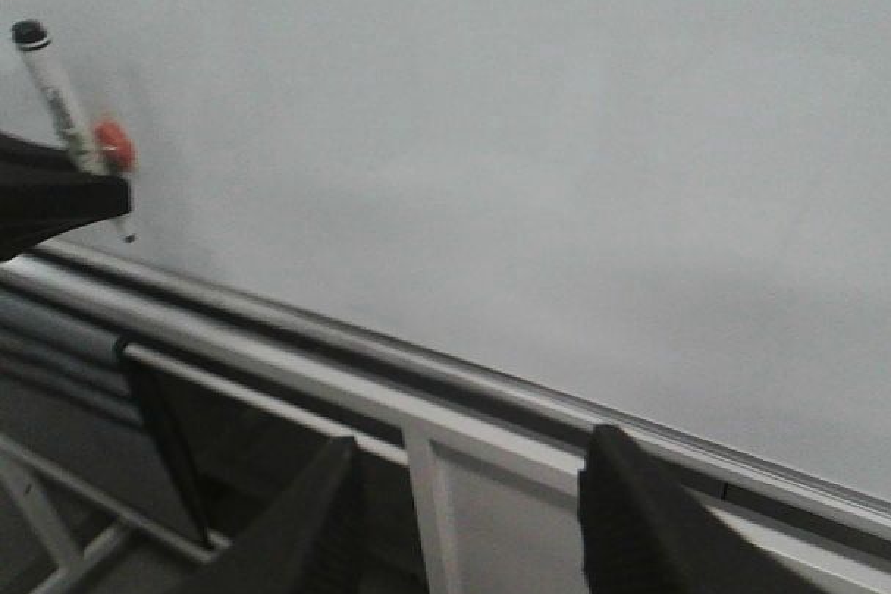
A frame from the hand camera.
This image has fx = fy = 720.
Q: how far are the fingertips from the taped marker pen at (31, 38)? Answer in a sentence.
Measured at the fingertips, my distance to the taped marker pen is 33.8 cm.

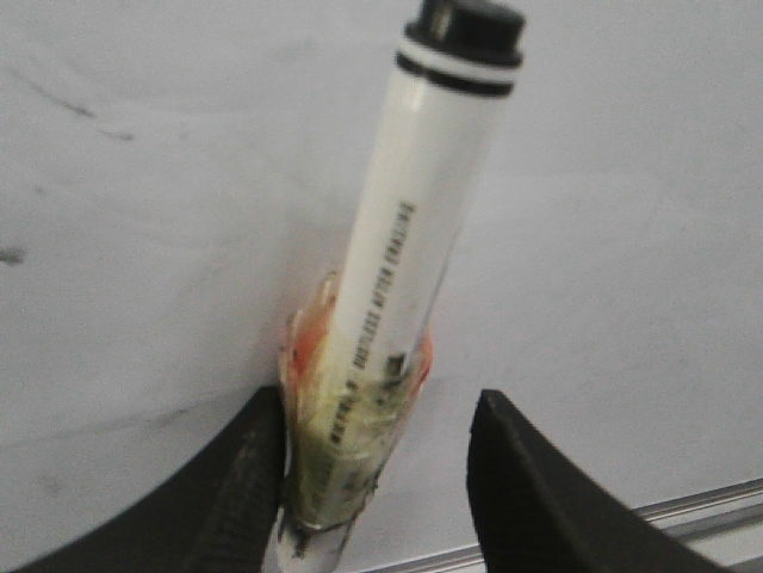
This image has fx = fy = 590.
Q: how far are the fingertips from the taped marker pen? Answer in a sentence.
Measured at the fingertips, my distance to the taped marker pen is 3.1 cm.

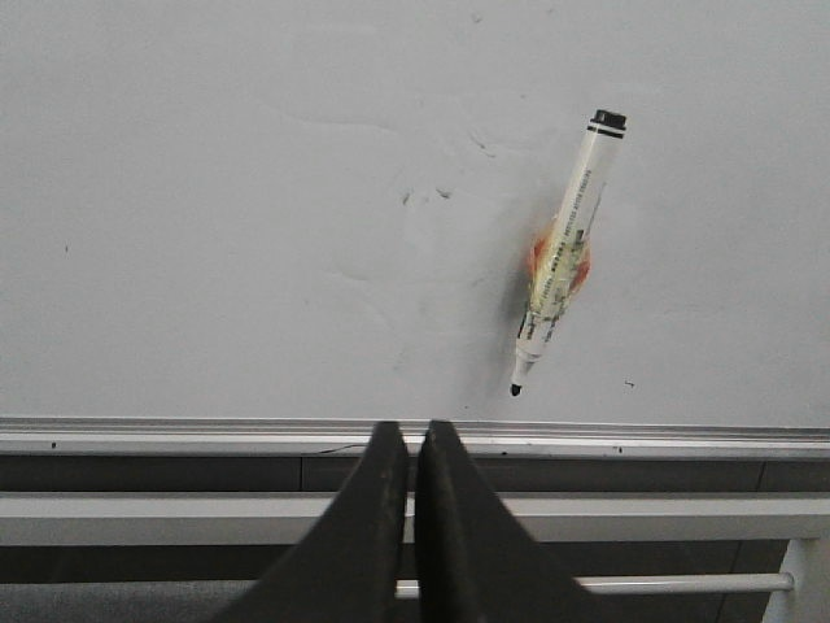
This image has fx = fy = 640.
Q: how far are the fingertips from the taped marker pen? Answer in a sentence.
Measured at the fingertips, my distance to the taped marker pen is 18.1 cm.

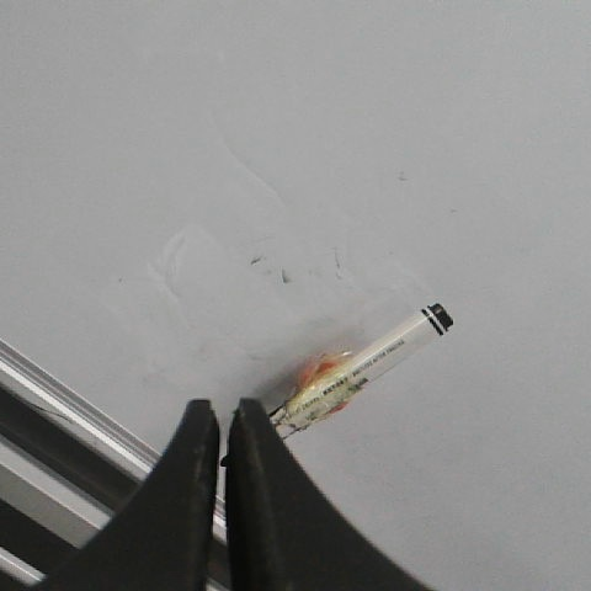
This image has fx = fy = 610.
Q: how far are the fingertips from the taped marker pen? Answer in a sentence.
Measured at the fingertips, my distance to the taped marker pen is 18.7 cm.

